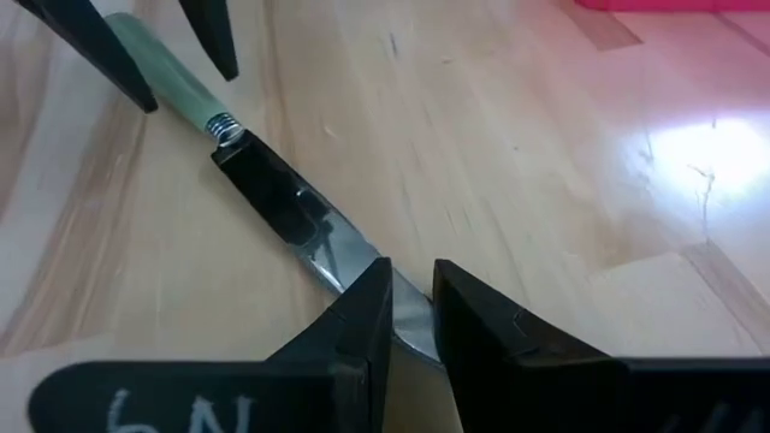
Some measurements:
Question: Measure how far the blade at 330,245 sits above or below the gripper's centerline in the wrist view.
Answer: It's 13 mm up.

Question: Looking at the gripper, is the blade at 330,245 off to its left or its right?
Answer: The blade at 330,245? left.

